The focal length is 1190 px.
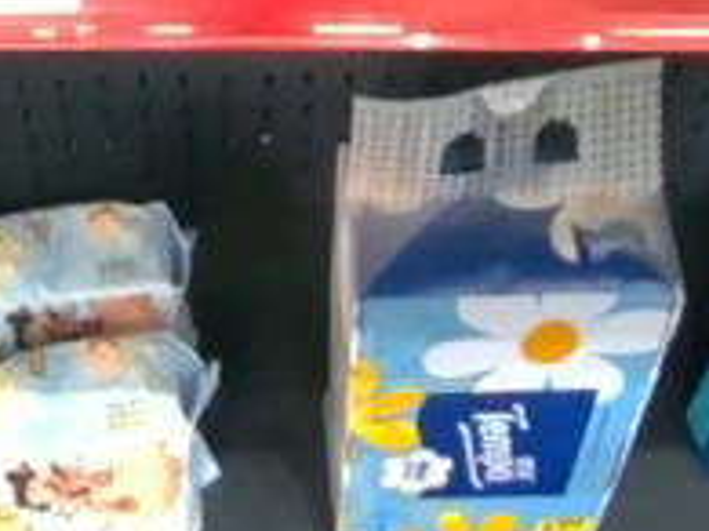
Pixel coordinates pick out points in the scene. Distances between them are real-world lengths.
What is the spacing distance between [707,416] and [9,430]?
367mm

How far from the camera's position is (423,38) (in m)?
0.298

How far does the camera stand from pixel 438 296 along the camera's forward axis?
1.602 feet

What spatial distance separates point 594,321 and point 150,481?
219 mm

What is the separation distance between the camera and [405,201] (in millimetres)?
507

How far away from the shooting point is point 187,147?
74.0 centimetres

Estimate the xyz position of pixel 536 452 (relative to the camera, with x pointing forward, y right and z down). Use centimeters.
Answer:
(57.2, 8.3, 8.7)

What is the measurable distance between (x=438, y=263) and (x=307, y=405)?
21.8cm

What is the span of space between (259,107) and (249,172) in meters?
0.052

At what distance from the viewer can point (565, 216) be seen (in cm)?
51.0

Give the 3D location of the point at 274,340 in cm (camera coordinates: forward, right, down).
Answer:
(71.7, -4.8, 4.4)

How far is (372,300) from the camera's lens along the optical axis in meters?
0.485

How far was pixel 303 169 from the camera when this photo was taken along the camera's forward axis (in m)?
0.756

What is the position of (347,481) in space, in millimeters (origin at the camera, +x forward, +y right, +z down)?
(582, -4, 103)

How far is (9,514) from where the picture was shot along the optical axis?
21.96 inches

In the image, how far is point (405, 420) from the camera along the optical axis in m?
0.543

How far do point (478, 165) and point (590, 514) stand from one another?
21.3cm
